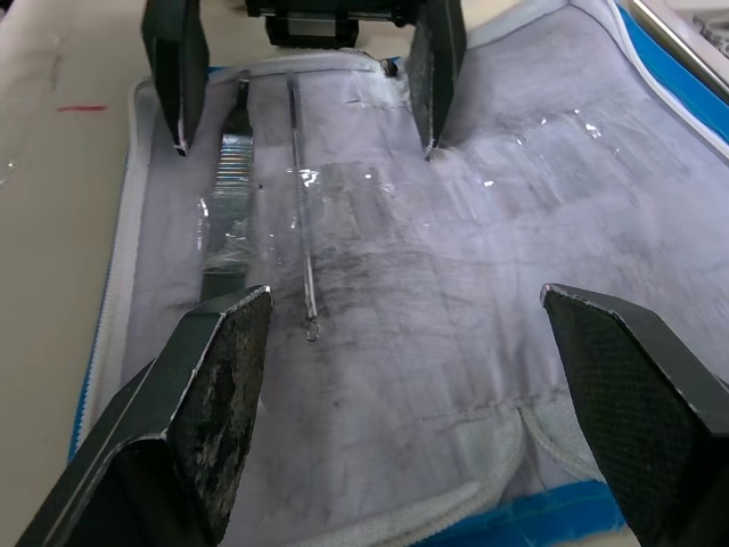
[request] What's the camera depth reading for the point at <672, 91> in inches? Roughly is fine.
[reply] 6 in
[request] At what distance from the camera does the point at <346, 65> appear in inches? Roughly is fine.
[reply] 7 in
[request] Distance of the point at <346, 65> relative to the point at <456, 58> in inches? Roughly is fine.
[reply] 2 in
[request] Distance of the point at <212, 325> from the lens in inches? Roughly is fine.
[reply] 3 in
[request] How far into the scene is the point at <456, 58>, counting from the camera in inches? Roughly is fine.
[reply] 6 in
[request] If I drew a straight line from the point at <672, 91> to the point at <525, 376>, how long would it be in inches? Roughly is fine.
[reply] 5 in
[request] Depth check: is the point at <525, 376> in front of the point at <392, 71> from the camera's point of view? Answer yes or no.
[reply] yes
